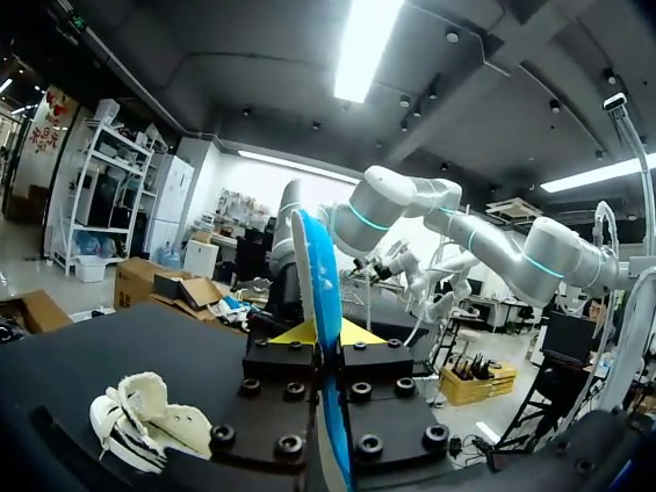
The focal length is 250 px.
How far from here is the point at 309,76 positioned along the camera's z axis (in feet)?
9.612

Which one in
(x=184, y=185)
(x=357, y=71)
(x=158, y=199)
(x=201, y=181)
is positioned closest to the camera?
(x=357, y=71)

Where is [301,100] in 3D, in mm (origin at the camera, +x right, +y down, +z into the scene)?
(-461, -2464, 3622)

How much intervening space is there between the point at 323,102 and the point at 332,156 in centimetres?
117.6

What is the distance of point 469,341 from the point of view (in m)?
2.667

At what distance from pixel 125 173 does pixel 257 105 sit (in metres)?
2.738

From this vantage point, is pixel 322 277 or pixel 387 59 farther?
pixel 387 59

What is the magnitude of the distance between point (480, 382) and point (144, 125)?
577.1 centimetres

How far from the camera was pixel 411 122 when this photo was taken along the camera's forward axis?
318.2 cm

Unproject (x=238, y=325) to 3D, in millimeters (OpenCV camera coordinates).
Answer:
(-508, 459, 1287)

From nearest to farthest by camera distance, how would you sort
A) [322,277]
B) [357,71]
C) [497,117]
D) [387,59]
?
[322,277] → [357,71] → [387,59] → [497,117]

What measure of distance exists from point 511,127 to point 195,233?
5.475 metres

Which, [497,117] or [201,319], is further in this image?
[497,117]

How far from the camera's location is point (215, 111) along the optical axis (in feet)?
14.235

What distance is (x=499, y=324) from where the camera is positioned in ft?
15.581

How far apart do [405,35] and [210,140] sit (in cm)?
392.7

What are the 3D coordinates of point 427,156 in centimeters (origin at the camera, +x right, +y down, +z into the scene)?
(204.5, -181.7, 447.8)

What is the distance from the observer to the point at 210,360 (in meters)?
0.493

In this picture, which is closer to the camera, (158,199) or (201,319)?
(201,319)

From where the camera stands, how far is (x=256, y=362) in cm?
7.5

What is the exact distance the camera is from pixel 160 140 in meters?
2.920

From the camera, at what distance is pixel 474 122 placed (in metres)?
2.863

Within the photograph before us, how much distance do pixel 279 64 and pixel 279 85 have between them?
0.552 meters
